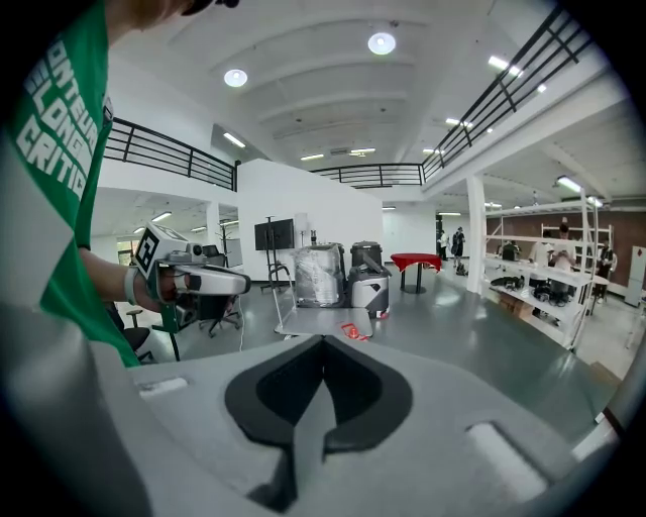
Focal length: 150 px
The spot at pixel x=270, y=136 and the spot at pixel x=405, y=265: which of them is farther from the lens?
a. the spot at pixel x=405, y=265 b. the spot at pixel x=270, y=136
b
How far away from the viewer does the spot at pixel x=440, y=143 sit?
a. 1.03 metres b. 2.82 metres c. 1.71 metres d. 4.67 metres
b
Between the spot at pixel x=378, y=252 and the spot at pixel x=272, y=222, which is further from where the shot was taken?
a. the spot at pixel x=378, y=252 b. the spot at pixel x=272, y=222
b
